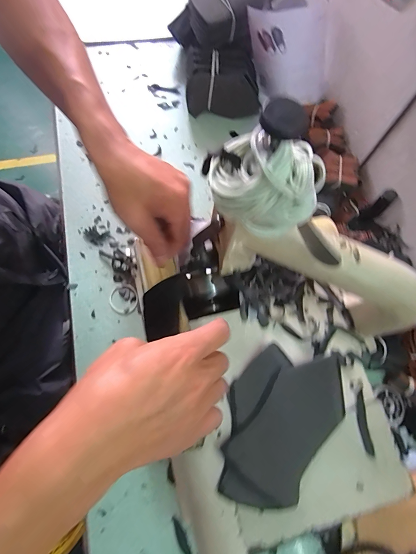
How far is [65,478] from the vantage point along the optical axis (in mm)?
150

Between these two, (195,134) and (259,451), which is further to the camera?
(195,134)

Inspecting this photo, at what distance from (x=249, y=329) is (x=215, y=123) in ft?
1.481

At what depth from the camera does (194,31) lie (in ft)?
1.792

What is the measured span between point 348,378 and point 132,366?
24.3 cm

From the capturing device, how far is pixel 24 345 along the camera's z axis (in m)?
0.412

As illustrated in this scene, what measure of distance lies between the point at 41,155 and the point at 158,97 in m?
1.031

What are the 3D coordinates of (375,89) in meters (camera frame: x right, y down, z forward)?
(0.264, -0.297, 0.455)

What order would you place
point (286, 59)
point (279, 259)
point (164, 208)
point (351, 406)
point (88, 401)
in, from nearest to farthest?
point (88, 401), point (279, 259), point (164, 208), point (351, 406), point (286, 59)

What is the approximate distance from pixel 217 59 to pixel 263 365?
1.766ft

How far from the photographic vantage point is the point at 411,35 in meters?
0.372

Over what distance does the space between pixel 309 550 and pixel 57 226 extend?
0.616 meters

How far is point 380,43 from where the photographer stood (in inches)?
16.31

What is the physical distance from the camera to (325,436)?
0.294m

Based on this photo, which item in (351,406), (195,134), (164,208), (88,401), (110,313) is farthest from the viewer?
(195,134)

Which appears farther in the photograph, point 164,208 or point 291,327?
point 291,327

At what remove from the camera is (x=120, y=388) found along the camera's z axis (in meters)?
0.176

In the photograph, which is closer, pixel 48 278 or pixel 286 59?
pixel 48 278

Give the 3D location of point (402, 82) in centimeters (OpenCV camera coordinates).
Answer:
(27.7, -27.8, 41.0)

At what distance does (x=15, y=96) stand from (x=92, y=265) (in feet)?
4.853

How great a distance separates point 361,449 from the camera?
295mm

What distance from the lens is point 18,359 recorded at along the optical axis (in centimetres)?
40.2

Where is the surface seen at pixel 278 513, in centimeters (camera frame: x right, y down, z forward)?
(6.6, 22.3, 27.0)
